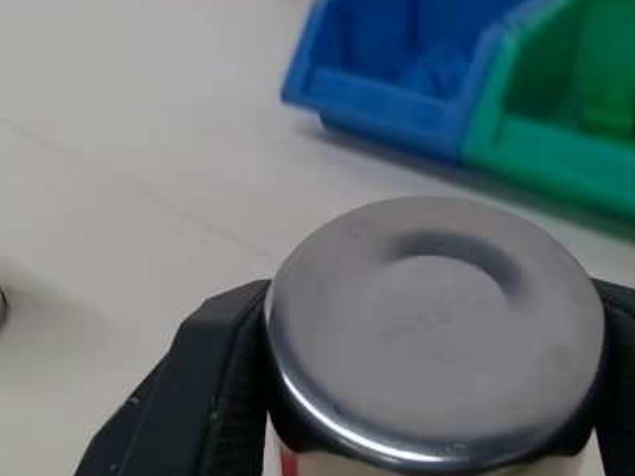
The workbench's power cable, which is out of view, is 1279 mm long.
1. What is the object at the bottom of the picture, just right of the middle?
A round object with a shiny metal top
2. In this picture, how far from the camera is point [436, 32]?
547 millimeters
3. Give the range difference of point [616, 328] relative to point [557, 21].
-340 millimeters
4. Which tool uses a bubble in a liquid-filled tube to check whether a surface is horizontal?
A spirit level uses a bubble in a liquid-filled tube to do this.
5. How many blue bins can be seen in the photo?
There is one blue bin.
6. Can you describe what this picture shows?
A round object with a silvery metal top is held between dark gripper fingers above a pale surface, with blurry blue and green plastic bins behind it.
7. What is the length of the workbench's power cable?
The workbench's power cable is 1279 mm long.
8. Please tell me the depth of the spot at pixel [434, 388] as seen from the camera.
76 millimeters
